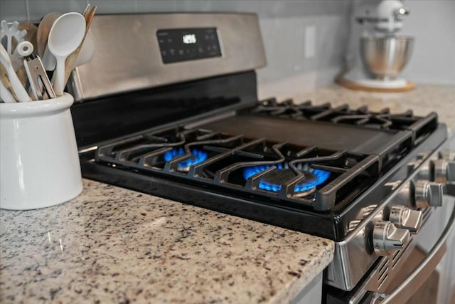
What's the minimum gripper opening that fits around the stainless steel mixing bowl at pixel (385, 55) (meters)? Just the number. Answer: 0.18
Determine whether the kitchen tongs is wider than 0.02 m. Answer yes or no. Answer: Yes
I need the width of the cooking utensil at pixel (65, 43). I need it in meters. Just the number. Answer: 0.06
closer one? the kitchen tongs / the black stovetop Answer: kitchen tongs
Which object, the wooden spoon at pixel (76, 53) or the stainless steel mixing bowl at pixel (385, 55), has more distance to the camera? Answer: stainless steel mixing bowl
